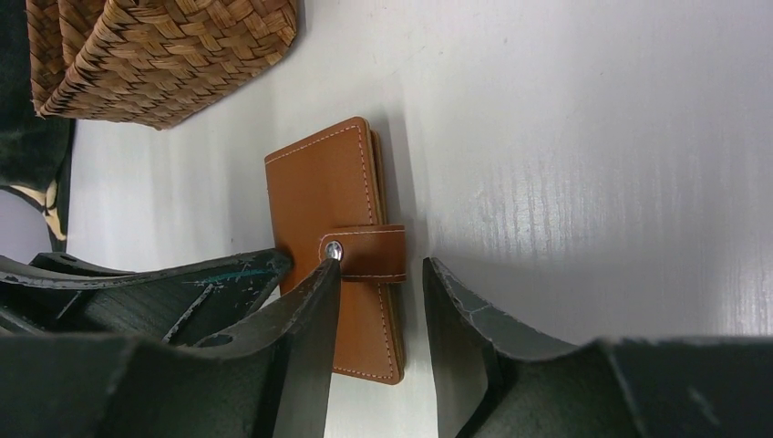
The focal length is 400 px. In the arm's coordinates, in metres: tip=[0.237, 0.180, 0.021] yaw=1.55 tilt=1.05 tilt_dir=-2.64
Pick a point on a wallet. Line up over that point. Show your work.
Wallet: pixel (323, 172)
Going straight down, the gripper lands at: (380, 264)
Gap right in the image ≈ -0.033 m
Gap up in the image ≈ 0.037 m
Image right, in the arm's axes = (cos(yaw), sin(yaw)) = (cos(1.55), sin(1.55)) = (0.021, 1.000)
Image up, in the arm's axes = (-sin(yaw), cos(yaw)) = (-1.000, 0.021)
Move = gap right * image right + gap up * image up = -0.033 * (0.021, 1.000) + 0.037 * (-1.000, 0.021) = (-0.038, -0.032) m
New position = tip + move = (0.237, 0.180) + (-0.038, -0.032) = (0.199, 0.148) m
Distance to move = sqrt((-0.038)^2 + (-0.032)^2) = 0.050 m
Lined up before moving (within 0.02 m)? 0.050 >= 0.02, so no
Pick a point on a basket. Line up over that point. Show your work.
Basket: pixel (138, 59)
Going straight down, the gripper lands at: (380, 264)
Gap right in the image ≈ -0.111 m
Gap up in the image ≈ 0.093 m
Image right, in the arm's axes = (cos(yaw), sin(yaw)) = (cos(1.55), sin(1.55)) = (0.021, 1.000)
Image up, in the arm's axes = (-sin(yaw), cos(yaw)) = (-1.000, 0.021)
Move = gap right * image right + gap up * image up = -0.111 * (0.021, 1.000) + 0.093 * (-1.000, 0.021) = (-0.095, -0.109) m
New position = tip + move = (0.237, 0.180) + (-0.095, -0.109) = (0.142, 0.071) m
Distance to move = sqrt((-0.095)^2 + (-0.109)^2) = 0.145 m
Lined up before moving (within 0.02 m)? 0.145 >= 0.02, so no
